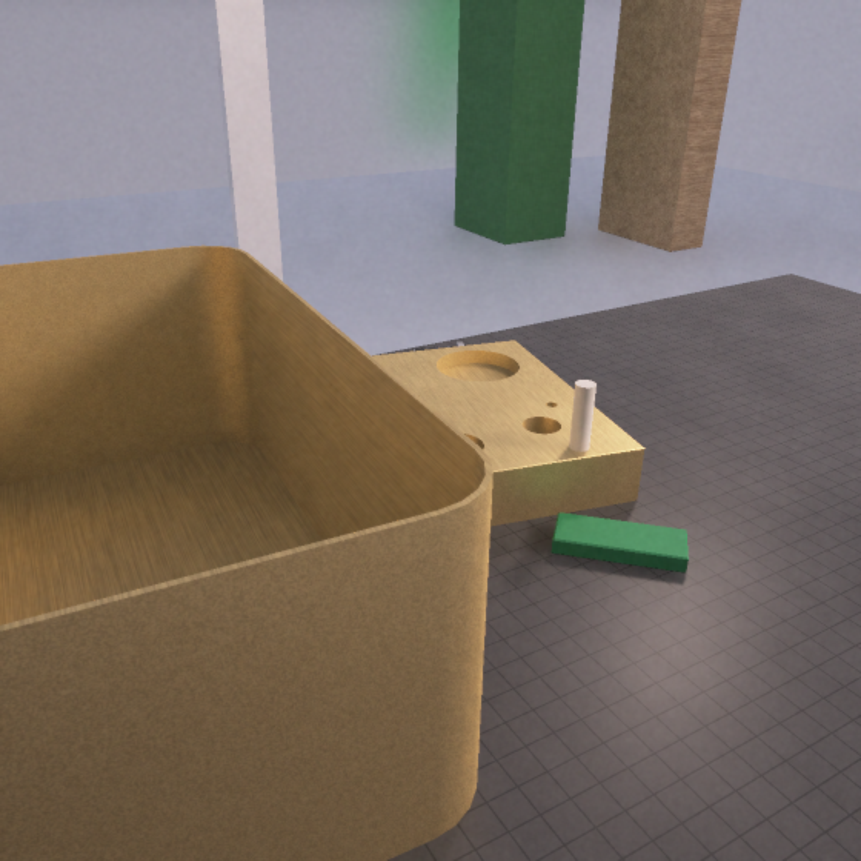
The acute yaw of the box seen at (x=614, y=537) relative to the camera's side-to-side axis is 14°.
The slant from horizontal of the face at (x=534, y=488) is 90°.
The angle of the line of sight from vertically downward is 63°.
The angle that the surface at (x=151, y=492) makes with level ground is 0°.
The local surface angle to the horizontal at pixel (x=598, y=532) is 0°.
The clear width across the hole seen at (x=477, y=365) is 2 inches.
